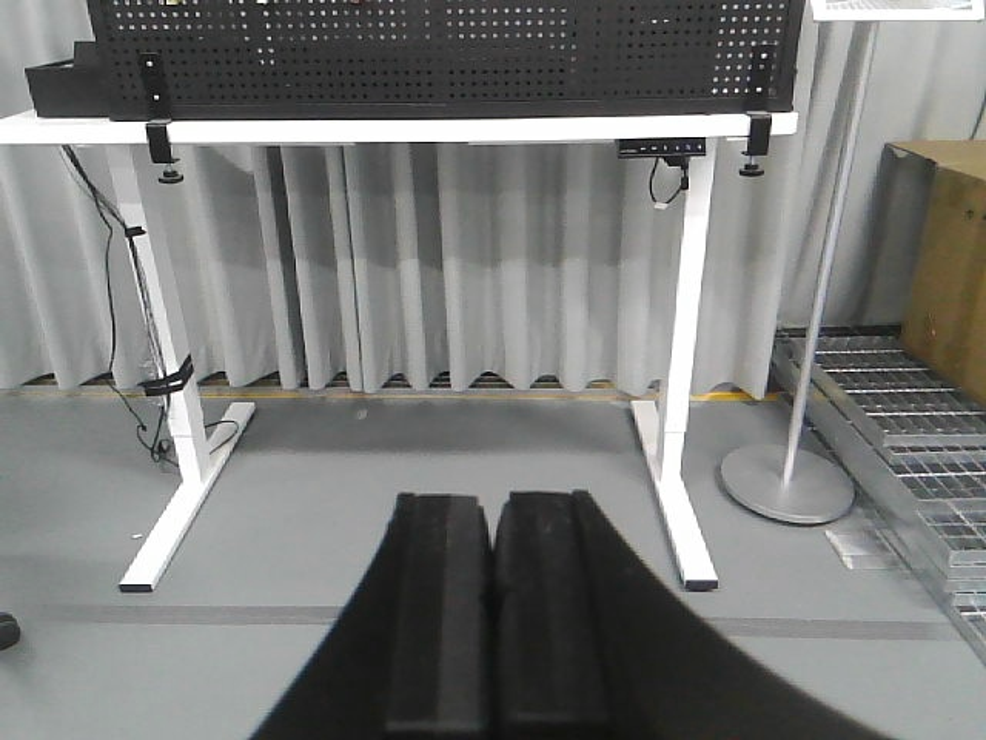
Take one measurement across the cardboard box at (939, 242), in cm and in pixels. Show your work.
Physical size ≈ 56.0 cm
Edges: (939, 141), (939, 372)
Size in the image = 372 - 141 = 231 px
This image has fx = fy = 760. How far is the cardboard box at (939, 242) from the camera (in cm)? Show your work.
Distance from the camera = focal length × physical size / size in the image = 760 × 56.0 / 231 = 184.2 cm
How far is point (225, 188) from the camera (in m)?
1.884
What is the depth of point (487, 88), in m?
1.099
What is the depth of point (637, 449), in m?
1.859
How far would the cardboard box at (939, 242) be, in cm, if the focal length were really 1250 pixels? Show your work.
Distance from the camera = focal length × physical size / size in the image = 1250 × 56.0 / 231 = 303.0 cm
